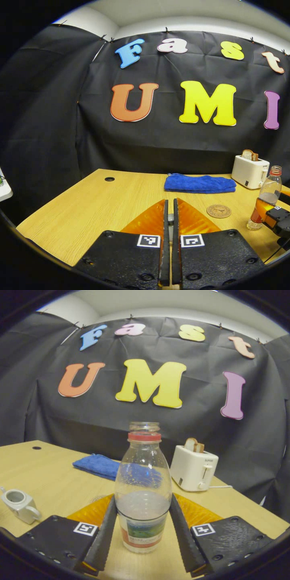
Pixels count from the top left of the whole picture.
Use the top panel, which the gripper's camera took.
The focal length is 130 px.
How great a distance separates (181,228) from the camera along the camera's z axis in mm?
82

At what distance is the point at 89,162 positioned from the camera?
0.821 metres

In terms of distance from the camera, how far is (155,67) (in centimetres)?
71.7

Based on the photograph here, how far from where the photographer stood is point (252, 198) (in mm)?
351

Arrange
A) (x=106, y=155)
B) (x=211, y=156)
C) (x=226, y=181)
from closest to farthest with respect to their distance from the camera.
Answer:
(x=226, y=181), (x=211, y=156), (x=106, y=155)

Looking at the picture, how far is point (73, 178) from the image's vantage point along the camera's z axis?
2.510ft

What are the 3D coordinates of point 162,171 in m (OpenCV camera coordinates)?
(0.097, 0.178, 0.735)

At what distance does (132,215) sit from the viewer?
0.348m

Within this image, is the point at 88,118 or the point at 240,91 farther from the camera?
the point at 88,118

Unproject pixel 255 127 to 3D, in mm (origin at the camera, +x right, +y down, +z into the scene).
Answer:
(649, -127, 554)

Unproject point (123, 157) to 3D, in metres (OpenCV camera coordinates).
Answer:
(-0.135, 0.086, 0.773)

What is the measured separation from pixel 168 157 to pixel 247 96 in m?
0.669

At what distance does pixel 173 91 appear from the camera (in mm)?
691

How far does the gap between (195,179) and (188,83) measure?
61.6 centimetres

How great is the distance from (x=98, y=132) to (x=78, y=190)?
1.392ft

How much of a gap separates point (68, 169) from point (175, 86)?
2.916 feet

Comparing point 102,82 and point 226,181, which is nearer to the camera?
point 226,181

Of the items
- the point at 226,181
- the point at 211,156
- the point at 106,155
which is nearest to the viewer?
the point at 226,181

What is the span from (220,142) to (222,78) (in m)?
0.467

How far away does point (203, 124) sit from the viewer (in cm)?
65.3

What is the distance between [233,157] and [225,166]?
0.083 m

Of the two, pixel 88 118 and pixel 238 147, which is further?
pixel 88 118

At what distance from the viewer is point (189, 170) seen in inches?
27.41
